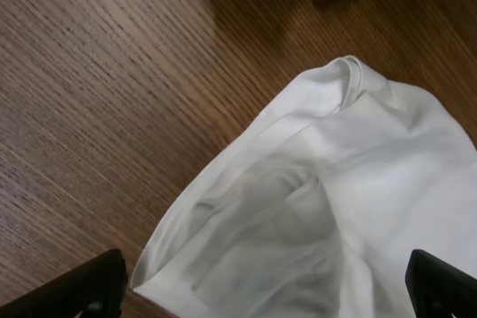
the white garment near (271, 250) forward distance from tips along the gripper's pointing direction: 3.8 centimetres.
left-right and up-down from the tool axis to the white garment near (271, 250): 0.2 centimetres to the right, then 2.9 centimetres down.
